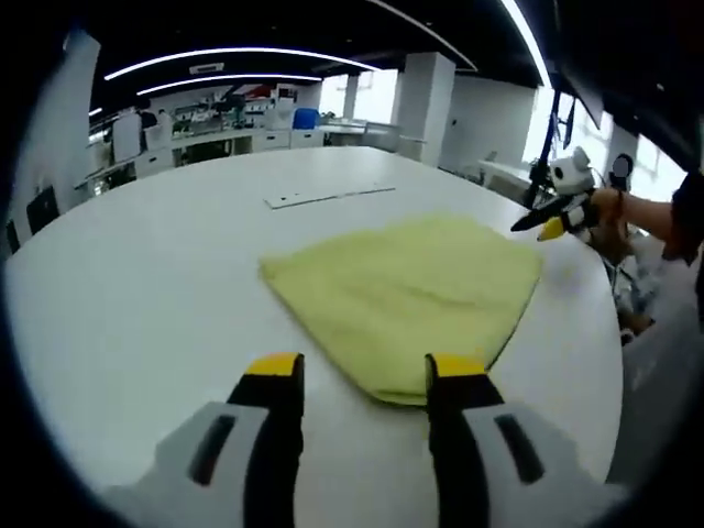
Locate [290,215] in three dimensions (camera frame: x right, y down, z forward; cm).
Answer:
(-11.1, -6.8, 34.7)

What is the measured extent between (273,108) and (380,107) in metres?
4.001

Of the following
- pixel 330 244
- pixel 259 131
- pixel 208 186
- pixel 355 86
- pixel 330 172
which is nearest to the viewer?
pixel 330 244

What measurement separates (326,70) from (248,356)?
807.9 centimetres

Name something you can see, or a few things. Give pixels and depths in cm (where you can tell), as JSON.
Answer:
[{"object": "white table", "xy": [131, 286]}, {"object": "folded yellow garment", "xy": [403, 292], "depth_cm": 22.2}]

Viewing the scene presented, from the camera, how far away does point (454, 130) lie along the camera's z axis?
4.356 metres

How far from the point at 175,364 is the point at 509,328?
0.301 m

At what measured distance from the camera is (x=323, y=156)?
2.576 feet

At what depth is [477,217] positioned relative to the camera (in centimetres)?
46.0

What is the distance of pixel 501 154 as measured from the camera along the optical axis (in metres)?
3.808

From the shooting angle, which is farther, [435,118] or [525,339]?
[435,118]

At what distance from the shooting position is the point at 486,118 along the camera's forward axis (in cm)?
372.5

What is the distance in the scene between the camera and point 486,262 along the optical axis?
0.294m

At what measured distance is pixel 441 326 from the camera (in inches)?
7.51

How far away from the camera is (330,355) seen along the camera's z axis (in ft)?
0.516

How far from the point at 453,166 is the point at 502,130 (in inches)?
57.91

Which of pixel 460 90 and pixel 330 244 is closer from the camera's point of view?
pixel 330 244

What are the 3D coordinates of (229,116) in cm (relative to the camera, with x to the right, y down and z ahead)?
(-330.1, -354.7, 426.9)
